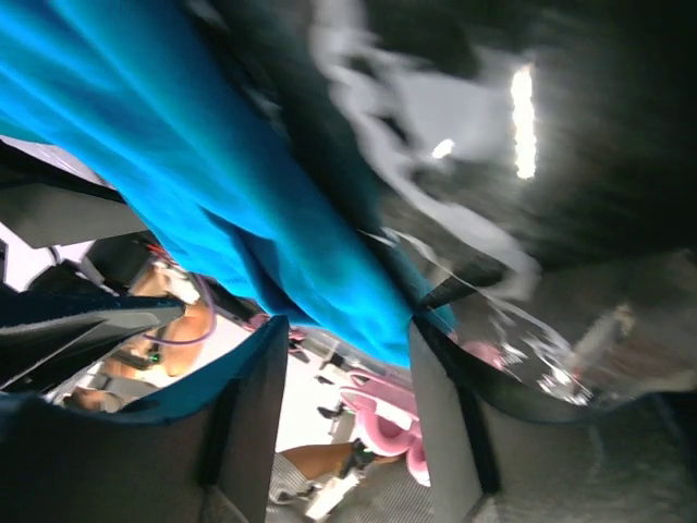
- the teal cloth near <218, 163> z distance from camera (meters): 0.072
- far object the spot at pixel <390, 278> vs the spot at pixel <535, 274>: spot at pixel <390, 278>
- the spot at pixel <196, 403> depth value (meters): 0.073
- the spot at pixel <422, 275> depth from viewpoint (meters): 0.105
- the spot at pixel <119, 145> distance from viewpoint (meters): 0.086
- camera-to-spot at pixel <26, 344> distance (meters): 0.183
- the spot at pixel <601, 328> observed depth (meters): 0.078
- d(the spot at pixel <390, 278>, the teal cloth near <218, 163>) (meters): 0.062
